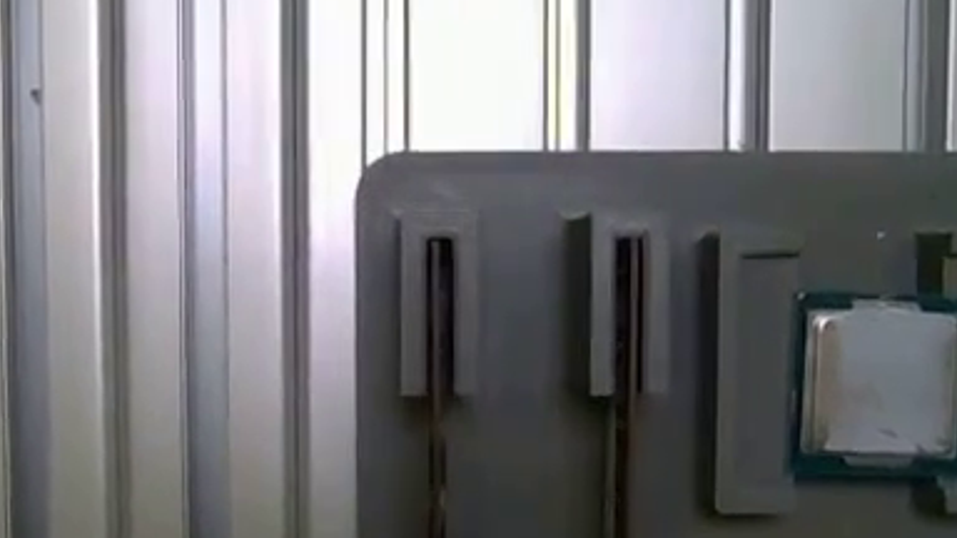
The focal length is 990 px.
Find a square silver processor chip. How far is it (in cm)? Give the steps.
Pixel: (885, 362)
Endpoints: (879, 462), (887, 303)
Size in pixels = √((887 − 879)² + (462 − 303)²) = 159 px
Actual size ≈ 3.2 cm
Distance = focal length × actual size / size in pixels = 990 × 3.2 / 159 = 19.9 cm
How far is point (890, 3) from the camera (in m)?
0.210
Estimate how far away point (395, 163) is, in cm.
20.7
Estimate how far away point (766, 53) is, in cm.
21.1
